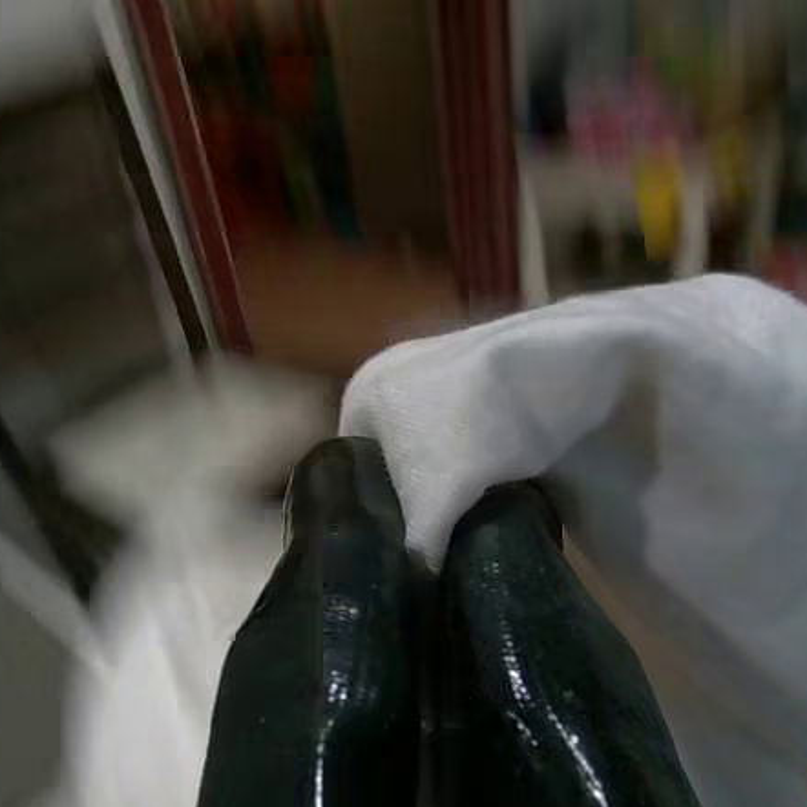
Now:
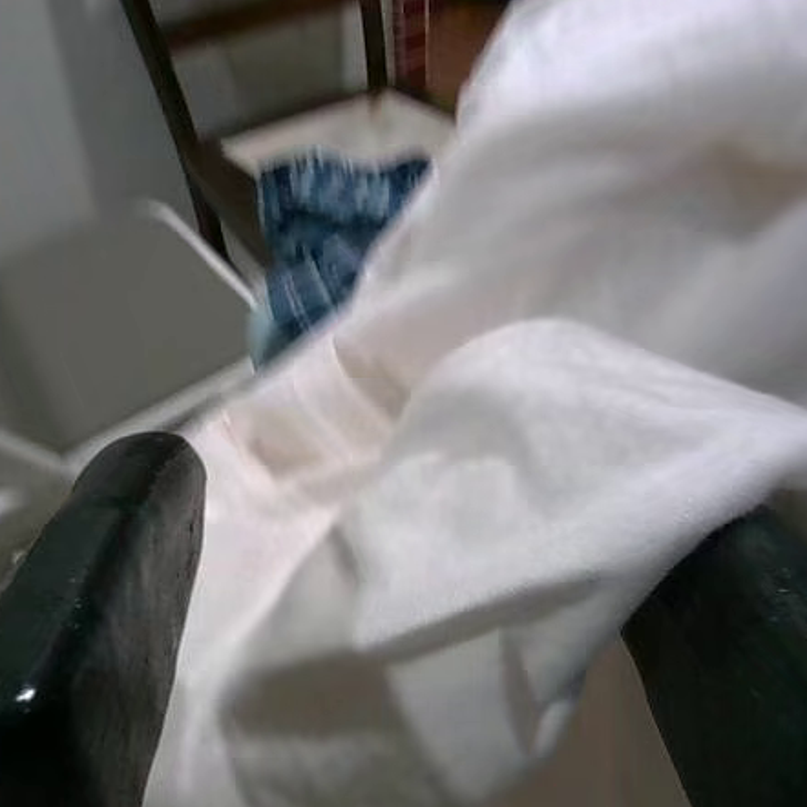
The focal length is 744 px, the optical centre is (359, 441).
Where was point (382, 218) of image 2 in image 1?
hidden
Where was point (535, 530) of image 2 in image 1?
moved
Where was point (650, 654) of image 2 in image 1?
on the gripper
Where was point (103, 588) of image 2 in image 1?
on the gripper
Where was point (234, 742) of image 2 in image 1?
out of view
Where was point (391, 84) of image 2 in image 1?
[216, 341]
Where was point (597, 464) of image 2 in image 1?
moved
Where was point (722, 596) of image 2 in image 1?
on the gripper
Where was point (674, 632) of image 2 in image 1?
on the gripper
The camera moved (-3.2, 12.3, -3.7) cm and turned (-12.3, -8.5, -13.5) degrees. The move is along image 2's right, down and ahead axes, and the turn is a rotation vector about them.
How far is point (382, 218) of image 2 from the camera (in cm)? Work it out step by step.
Same point in image 1: hidden, so can't triangulate
Depth by eye: about 35.0 cm
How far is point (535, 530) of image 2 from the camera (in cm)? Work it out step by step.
Same point in image 1: it moved, so can't triangulate
Depth by eye: about 8.1 cm
